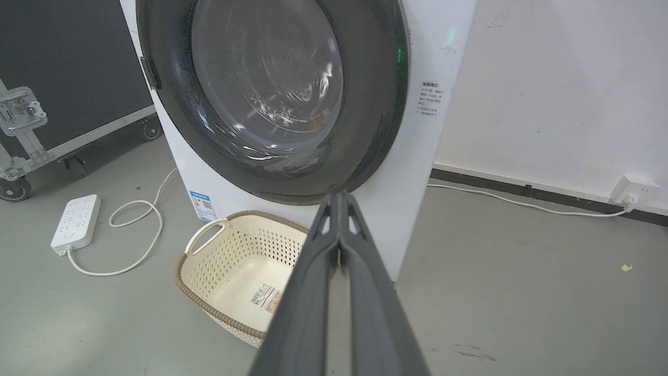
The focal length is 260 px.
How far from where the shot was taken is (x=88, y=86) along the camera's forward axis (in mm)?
924

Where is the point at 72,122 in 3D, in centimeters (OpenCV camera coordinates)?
(-96.2, -23.7, 89.8)

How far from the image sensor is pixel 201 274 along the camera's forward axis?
56.7 cm

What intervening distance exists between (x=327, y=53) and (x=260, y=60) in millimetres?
141

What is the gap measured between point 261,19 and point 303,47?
0.279 ft

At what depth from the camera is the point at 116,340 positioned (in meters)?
0.529

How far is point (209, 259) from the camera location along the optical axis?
1.940 feet

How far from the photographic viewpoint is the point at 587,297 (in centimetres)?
61.6

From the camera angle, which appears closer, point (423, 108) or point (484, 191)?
point (423, 108)

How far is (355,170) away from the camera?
424 mm

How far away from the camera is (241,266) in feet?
2.222

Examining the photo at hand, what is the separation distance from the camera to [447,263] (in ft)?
2.322

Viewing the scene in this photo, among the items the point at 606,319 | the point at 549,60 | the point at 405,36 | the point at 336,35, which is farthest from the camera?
the point at 549,60

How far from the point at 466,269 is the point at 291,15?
2.358 ft

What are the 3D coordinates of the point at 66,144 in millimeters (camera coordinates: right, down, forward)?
(-980, -155, 894)

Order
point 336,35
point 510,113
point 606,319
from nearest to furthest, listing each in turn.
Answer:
point 336,35 < point 606,319 < point 510,113

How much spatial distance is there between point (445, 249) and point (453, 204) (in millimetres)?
226

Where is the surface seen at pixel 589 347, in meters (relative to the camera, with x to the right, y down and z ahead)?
(0.564, 0.354, 0.522)

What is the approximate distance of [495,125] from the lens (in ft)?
2.753

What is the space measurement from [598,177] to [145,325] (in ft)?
4.537

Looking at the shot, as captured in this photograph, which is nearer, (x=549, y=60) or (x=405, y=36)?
(x=405, y=36)

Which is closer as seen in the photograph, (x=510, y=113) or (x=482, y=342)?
(x=482, y=342)

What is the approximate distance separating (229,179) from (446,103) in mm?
454
